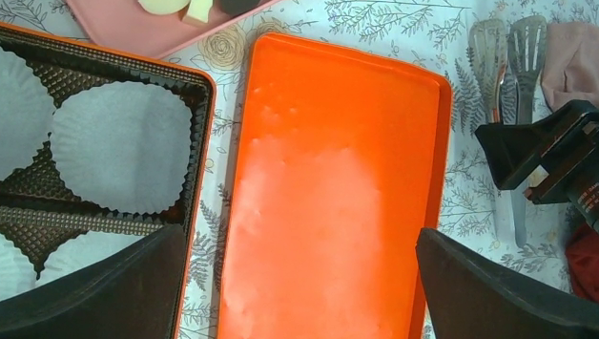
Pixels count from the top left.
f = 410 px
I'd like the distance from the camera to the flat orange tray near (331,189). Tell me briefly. It's 36.9 cm away.
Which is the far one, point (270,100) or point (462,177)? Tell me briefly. I think point (462,177).
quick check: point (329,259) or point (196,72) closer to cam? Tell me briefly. Point (196,72) is closer to the camera.
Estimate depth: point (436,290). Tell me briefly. 12.7 cm.
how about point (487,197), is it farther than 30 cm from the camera yep
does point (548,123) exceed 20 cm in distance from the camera yep
